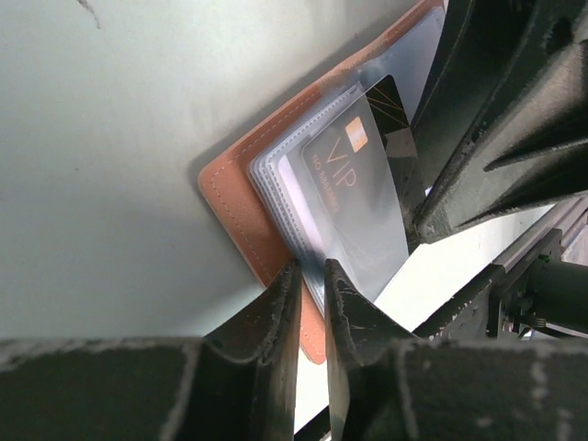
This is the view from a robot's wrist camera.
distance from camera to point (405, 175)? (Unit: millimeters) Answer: 171 mm.
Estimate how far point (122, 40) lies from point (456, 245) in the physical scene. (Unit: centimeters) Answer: 23.1 cm.
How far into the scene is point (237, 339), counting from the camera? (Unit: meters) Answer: 0.077 m.
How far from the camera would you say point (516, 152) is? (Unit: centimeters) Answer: 13.3 cm.
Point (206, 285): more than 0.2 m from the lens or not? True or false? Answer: False.
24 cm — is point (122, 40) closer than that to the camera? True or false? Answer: True.
